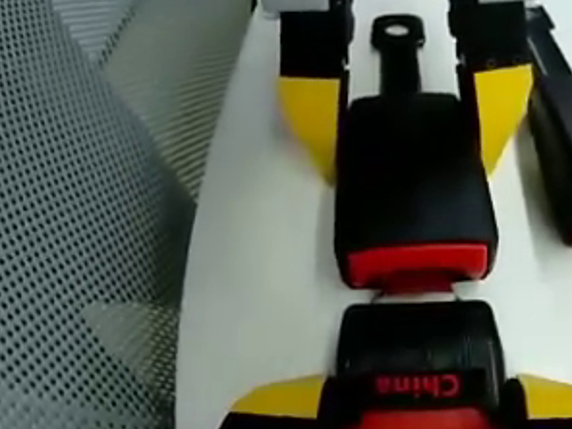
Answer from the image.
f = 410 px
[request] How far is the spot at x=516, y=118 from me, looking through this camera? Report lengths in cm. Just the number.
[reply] 13.1
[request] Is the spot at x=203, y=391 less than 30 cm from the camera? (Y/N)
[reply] Y.
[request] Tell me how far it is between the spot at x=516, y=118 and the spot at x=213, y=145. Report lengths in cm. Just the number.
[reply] 14.2
